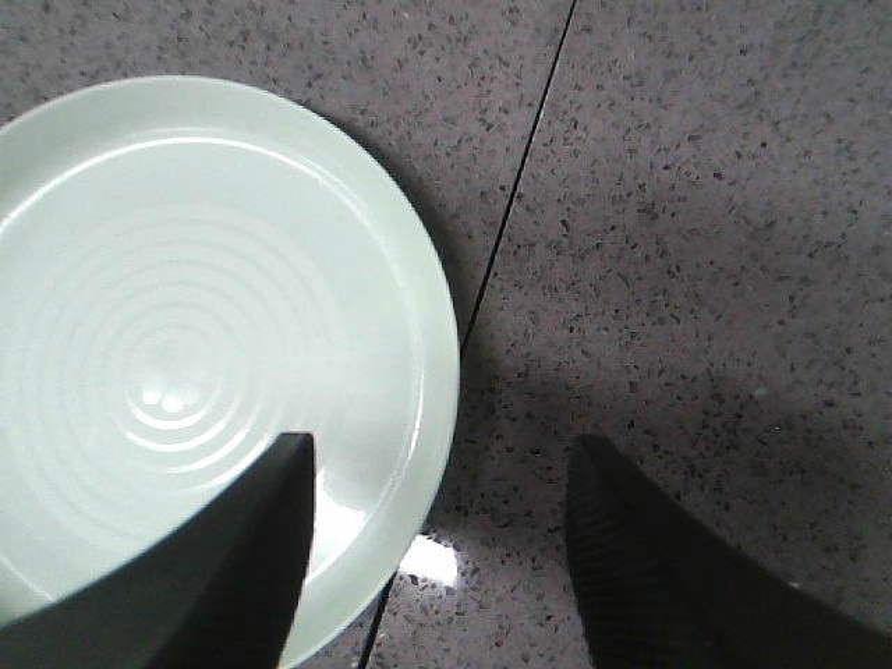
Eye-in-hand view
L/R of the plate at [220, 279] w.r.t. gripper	Left
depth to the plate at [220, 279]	22.0 cm
